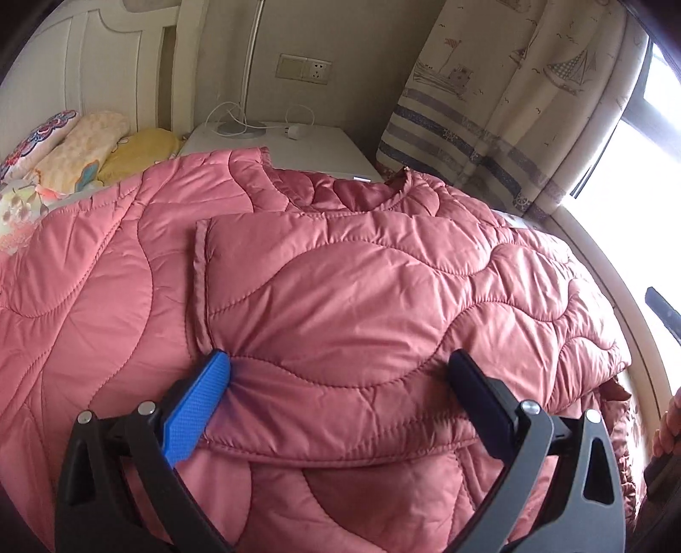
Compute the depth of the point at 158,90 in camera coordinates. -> Around 0.505 meters.
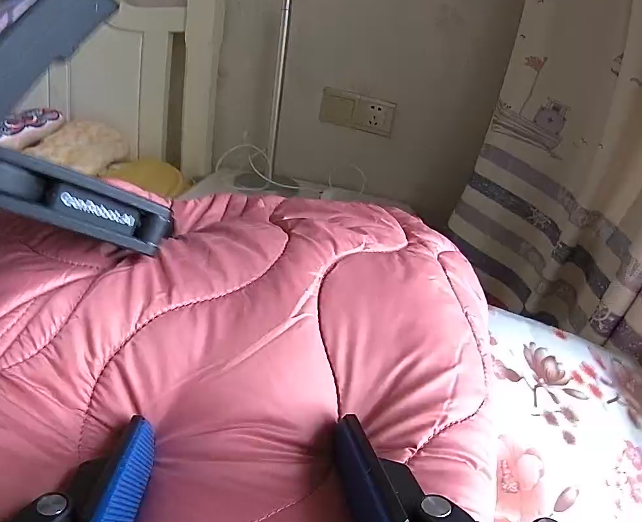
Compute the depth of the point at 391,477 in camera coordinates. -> Around 0.082 meters.
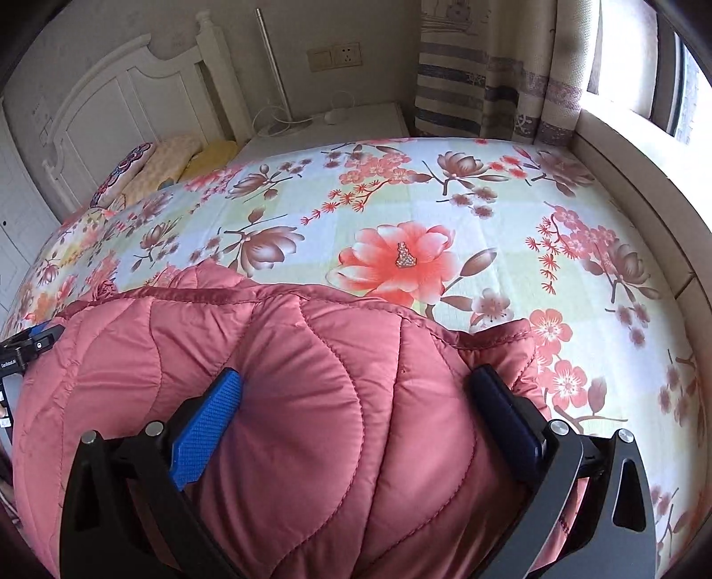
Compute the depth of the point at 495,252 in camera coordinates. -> Around 0.164 meters.
